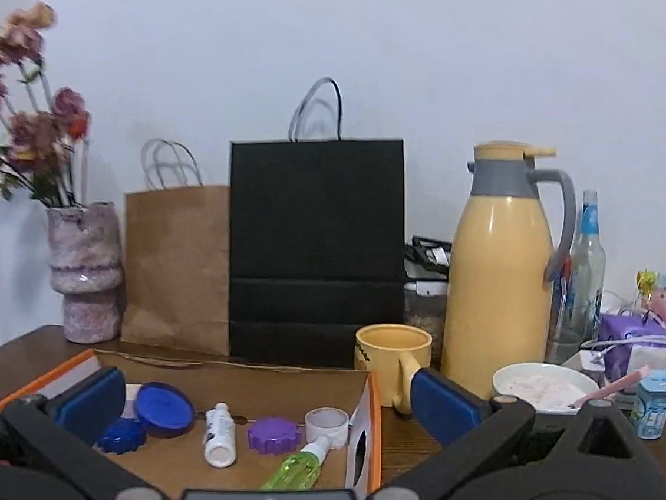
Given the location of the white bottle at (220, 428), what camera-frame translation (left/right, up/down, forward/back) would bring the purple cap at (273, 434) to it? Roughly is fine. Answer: 0.05m to the left, 0.01m up, 0.01m back
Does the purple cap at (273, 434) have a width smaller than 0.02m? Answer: nope
